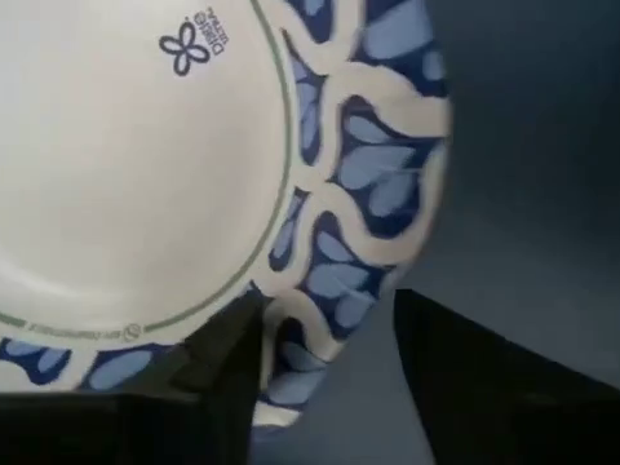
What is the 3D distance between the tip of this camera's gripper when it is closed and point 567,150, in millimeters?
85

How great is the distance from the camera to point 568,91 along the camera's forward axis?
0.120 meters

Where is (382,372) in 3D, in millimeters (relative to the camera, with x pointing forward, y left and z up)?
(169, -29, -56)

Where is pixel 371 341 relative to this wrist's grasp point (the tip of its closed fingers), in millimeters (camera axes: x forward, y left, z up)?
(52, -18, -22)

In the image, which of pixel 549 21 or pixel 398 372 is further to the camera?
pixel 398 372

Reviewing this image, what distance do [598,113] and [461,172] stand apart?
0.040 m

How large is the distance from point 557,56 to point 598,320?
0.313 feet

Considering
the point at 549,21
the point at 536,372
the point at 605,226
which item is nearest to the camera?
the point at 536,372

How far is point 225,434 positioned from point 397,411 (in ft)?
0.422

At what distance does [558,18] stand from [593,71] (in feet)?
0.059

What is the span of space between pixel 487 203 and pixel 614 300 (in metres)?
0.061

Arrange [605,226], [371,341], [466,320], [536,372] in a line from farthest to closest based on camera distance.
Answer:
[371,341]
[605,226]
[466,320]
[536,372]

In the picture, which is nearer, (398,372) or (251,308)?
(251,308)

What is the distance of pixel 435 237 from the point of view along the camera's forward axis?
142mm

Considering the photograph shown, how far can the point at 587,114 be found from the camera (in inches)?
4.80

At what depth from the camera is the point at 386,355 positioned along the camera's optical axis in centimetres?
16.5

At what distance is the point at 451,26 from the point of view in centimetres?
11.3

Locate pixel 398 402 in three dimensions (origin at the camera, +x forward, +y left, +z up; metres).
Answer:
(0.175, -0.037, -0.071)

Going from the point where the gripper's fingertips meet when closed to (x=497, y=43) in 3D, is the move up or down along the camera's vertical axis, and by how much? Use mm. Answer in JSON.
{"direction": "up", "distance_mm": 71}

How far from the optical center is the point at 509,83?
0.391 ft

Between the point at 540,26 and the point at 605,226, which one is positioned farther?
the point at 605,226

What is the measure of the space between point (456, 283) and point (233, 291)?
8.3 cm

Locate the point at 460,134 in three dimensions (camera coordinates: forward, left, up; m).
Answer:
(0.125, -0.044, 0.029)

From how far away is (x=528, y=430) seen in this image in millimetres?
57

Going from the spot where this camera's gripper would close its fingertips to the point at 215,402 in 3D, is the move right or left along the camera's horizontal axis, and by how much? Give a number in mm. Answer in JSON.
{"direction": "left", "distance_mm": 19}

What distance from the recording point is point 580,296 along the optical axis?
0.150 metres

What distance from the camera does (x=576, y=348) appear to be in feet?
0.521
